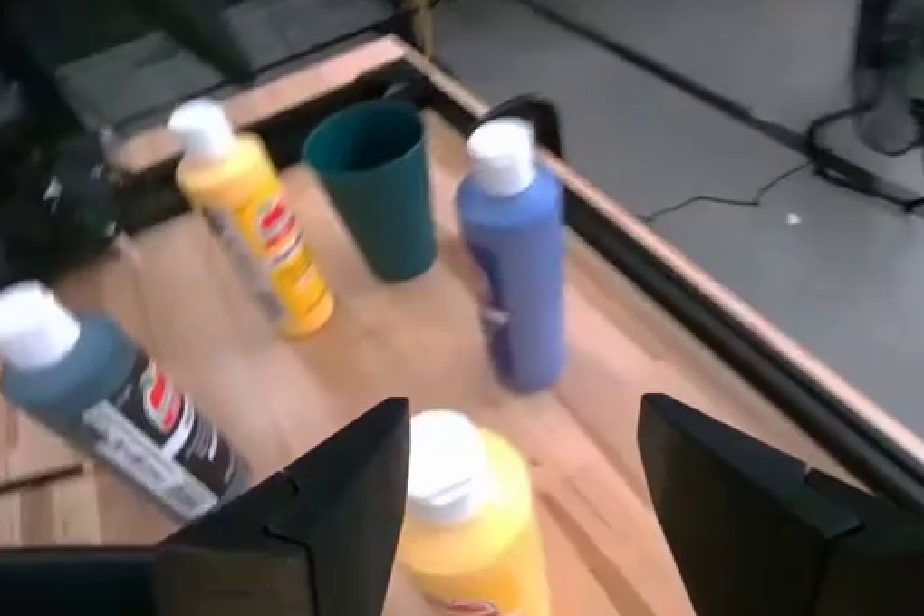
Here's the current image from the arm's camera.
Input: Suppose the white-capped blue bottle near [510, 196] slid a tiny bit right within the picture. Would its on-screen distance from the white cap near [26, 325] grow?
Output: yes
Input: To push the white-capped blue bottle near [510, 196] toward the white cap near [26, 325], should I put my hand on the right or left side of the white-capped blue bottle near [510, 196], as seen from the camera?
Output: right
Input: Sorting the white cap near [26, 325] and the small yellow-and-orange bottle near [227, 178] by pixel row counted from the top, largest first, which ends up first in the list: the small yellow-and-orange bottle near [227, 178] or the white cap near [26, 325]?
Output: the white cap
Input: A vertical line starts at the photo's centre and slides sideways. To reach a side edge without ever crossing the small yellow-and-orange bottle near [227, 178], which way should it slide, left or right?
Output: right
